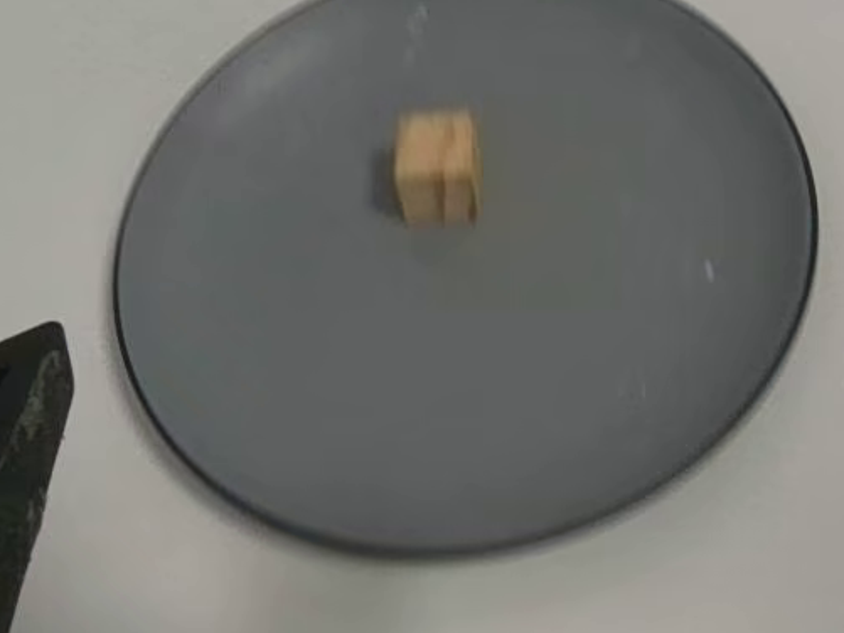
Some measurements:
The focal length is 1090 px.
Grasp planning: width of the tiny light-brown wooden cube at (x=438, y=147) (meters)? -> 0.027 meters
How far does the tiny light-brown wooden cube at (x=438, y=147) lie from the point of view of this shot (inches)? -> 13.8 inches
